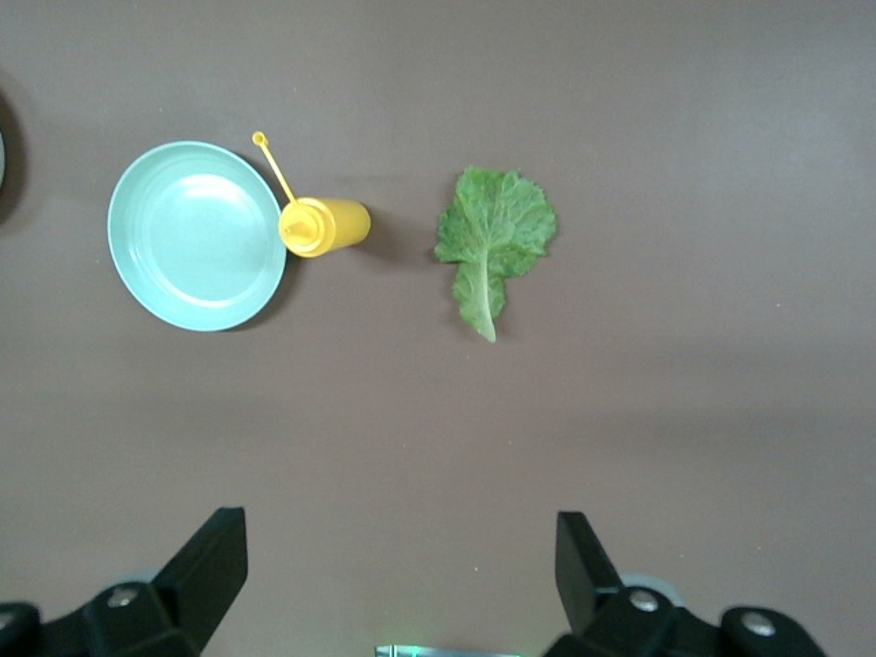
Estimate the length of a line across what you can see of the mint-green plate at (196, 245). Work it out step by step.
Real size ≈ 19.9 cm
Edge pixels: (182, 142), (209, 331)
Size in the image = √((209 - 182)² + (331 - 142)²) = 191 px
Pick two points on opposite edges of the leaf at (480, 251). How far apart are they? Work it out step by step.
Real size ≈ 13.8 cm
Edge pixels: (454, 296), (524, 178)
Size in the image = √((524 - 454)² + (296 - 178)²) = 137 px
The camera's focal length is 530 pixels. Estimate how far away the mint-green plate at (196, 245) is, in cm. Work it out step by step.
Distance = focal length × real size / size in the image = 530 × 19.9 / 191 = 55.2 cm
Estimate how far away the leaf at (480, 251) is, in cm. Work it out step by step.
Distance = focal length × real size / size in the image = 530 × 13.8 / 137 = 53.4 cm
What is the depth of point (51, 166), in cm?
58.3
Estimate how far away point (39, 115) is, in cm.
57.2
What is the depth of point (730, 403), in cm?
56.6
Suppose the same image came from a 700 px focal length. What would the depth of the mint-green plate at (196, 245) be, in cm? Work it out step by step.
Distance = focal length × real size / size in the image = 700 × 19.9 / 191 = 72.9 cm
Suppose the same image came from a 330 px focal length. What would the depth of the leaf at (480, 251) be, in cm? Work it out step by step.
Distance = focal length × real size / size in the image = 330 × 13.8 / 137 = 33.2 cm
